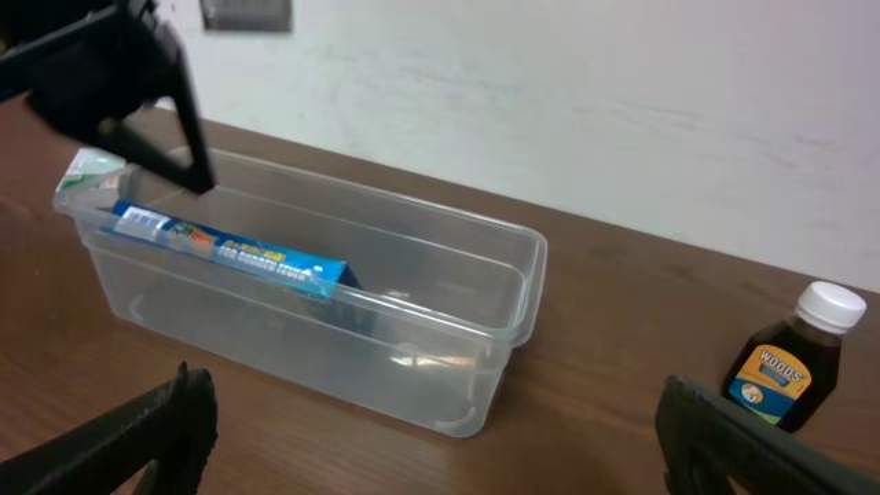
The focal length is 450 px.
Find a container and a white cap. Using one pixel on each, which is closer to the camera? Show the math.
Container: at (447, 263), depth ≈ 35.2 cm
White cap: at (832, 307), depth ≈ 26.7 cm
Comparison: 26.7 < 35.2
Closer to the camera: white cap
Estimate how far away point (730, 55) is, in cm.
46.2
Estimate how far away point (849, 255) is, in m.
0.51
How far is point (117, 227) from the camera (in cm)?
26.7
